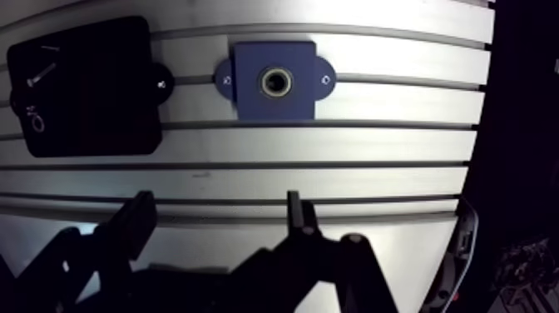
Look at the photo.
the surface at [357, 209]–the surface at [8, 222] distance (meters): 0.560
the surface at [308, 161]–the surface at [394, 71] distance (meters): 0.140
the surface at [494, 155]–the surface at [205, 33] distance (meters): 1.550
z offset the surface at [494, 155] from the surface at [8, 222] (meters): 0.924
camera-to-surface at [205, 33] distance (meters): 0.296
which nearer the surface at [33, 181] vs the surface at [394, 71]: surface at [394, 71]
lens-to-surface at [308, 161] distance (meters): 0.361
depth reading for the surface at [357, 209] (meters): 0.388
